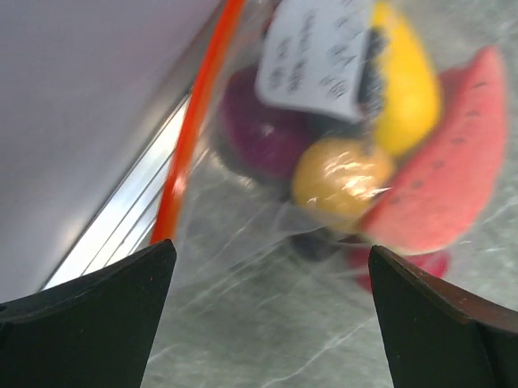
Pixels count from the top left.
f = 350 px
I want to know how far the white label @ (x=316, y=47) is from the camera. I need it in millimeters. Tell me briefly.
Depth: 185 millimeters.
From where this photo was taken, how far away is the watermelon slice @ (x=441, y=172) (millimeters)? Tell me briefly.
I'd say 211 millimeters.
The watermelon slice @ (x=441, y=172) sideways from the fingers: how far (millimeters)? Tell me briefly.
That's 101 millimeters right.
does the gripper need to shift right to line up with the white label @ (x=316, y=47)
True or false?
true
